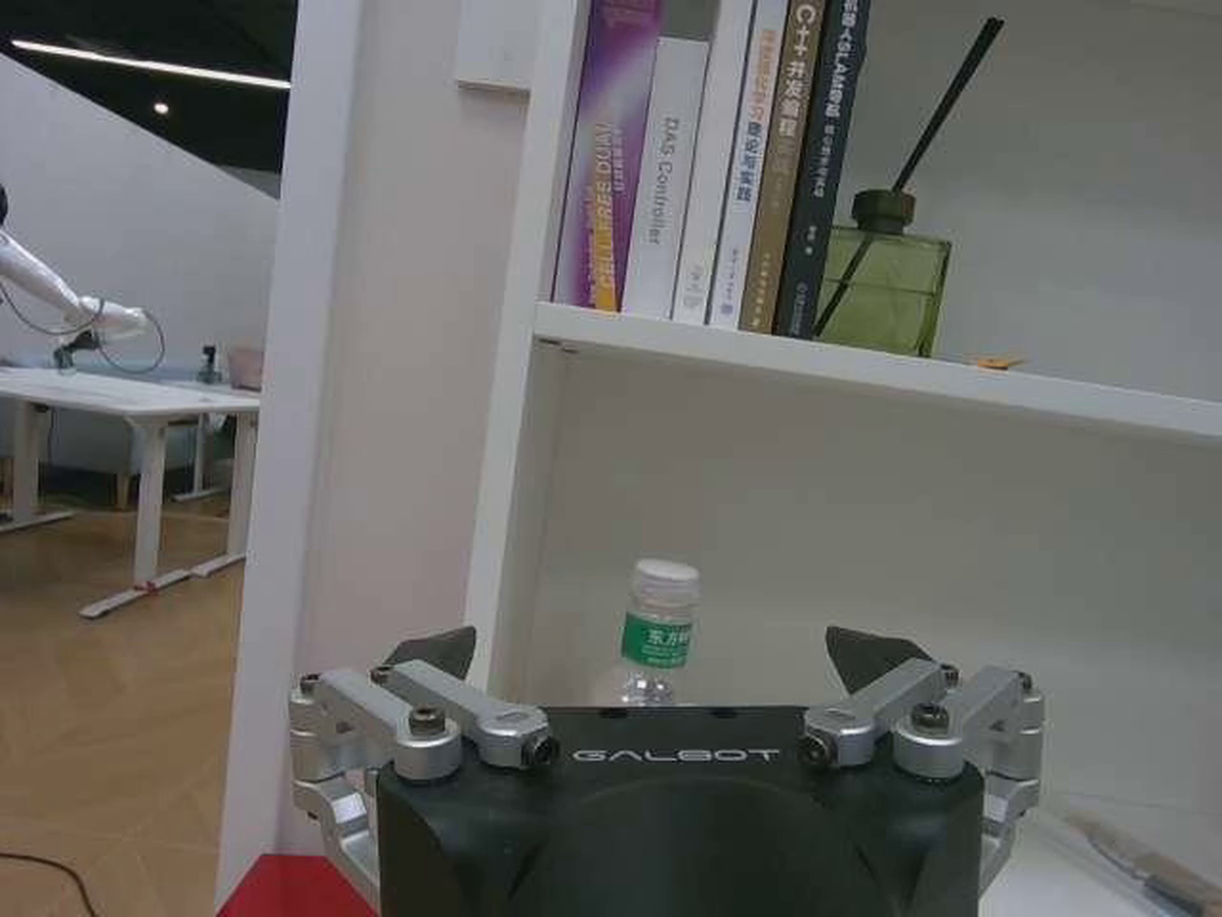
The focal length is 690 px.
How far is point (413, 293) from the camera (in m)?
0.569
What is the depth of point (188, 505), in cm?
360.4
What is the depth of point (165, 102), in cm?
460.2
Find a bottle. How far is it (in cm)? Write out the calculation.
Location: (655, 640)
Opposite edges: (623, 629), (689, 648)
Size in the image = sqrt((689 - 623)^2 + (648 - 629)^2) = 69 px
Real size: about 3.9 cm
Depth = focal length * real size / size in the image = 690 * 3.9 / 69 = 39.0 cm
